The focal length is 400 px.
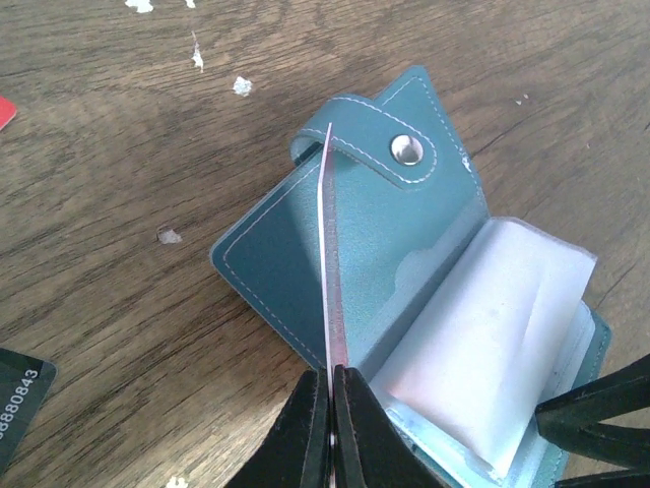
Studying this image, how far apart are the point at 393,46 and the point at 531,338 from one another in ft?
0.459

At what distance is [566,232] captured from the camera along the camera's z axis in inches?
8.27

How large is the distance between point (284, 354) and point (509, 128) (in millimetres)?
163

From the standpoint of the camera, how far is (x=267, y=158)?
0.147m

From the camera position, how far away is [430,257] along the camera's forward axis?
15.7 cm

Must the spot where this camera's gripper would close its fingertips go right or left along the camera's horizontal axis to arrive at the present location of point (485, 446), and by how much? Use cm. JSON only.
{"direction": "right", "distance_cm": 4.8}

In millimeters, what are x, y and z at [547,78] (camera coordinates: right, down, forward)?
(128, -99, 230)

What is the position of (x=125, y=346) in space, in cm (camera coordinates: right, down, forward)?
(-6.0, 2.9, 11.6)

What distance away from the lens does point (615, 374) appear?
0.430 feet

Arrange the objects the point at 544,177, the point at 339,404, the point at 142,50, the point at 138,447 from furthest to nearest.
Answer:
the point at 544,177 → the point at 142,50 → the point at 138,447 → the point at 339,404

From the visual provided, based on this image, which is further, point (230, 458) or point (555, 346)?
point (555, 346)

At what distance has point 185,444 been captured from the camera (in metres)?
0.118

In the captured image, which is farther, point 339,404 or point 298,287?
point 298,287

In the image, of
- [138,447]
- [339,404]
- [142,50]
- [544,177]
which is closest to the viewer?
[339,404]

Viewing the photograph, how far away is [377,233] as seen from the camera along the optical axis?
14.3 centimetres

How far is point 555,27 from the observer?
0.800 ft

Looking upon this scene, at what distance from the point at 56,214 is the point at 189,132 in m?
0.048

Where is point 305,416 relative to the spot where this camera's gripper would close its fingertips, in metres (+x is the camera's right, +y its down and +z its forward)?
(-0.005, -0.005, -0.026)

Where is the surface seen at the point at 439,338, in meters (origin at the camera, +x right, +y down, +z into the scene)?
(0.039, 0.032, 0.141)

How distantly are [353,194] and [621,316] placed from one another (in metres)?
0.180

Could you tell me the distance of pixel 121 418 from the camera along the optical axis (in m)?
0.112

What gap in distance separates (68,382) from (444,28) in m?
0.218

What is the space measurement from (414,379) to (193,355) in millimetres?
73

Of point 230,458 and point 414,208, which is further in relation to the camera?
point 414,208

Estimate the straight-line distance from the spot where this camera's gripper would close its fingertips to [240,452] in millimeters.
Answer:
50

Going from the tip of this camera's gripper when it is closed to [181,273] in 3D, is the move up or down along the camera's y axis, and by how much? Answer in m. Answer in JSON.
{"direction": "up", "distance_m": 0.026}

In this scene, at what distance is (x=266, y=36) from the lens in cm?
15.7
